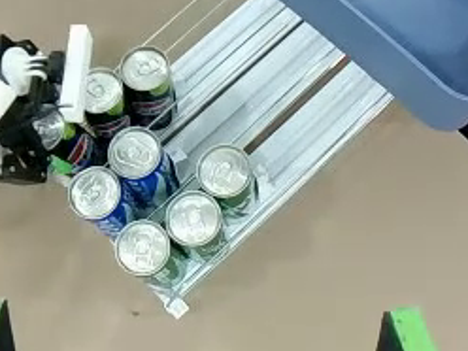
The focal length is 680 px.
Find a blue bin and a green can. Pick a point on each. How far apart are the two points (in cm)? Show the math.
Blue bin: at (446, 40), depth: about 58.9 cm
Green can: at (191, 217), depth: about 61.3 cm
Gap in the image plane: about 28.5 cm
Depth gap = 61.3 - 58.9 = 2.4 cm
Straight-line distance = sqrt(gap in the image plane^2 + depth gap^2) = sqrt(28.5^2 + 2.4^2) = 28.6 cm
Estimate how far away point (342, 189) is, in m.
0.745
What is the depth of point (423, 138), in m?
0.751
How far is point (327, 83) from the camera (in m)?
0.782
